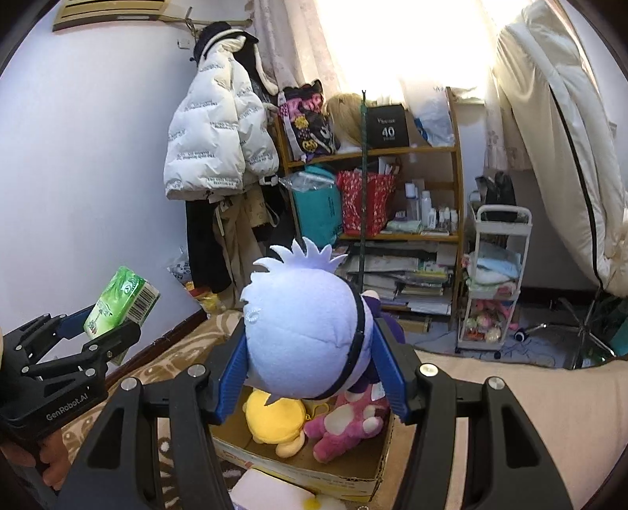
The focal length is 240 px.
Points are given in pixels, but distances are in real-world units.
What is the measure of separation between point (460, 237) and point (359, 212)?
39.5cm

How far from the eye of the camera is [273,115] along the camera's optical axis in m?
0.885

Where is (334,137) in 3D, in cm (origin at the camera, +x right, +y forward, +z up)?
(8.7, 92.8, 49.1)

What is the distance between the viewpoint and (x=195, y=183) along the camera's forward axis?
693mm

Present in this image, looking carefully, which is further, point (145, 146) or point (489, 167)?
point (145, 146)

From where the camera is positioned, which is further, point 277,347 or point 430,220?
point 430,220

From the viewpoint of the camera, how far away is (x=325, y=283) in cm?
11.0

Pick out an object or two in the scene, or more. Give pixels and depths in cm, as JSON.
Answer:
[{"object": "yellow plush", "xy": [276, 423], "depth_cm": 24.2}, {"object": "pale blue plush doll", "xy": [302, 330], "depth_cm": 9.2}]

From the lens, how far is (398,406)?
65 millimetres

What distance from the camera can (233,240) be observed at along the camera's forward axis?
1.063 m

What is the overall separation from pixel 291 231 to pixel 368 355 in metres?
1.114

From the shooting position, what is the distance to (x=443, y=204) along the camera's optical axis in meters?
0.960

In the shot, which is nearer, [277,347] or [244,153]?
[277,347]

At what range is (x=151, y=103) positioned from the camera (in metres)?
0.907

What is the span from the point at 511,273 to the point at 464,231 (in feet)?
0.866

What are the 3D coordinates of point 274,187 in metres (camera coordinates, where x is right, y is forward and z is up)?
(-0.192, 1.161, 0.331)

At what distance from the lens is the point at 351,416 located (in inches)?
8.87

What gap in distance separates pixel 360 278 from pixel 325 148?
1.745 feet
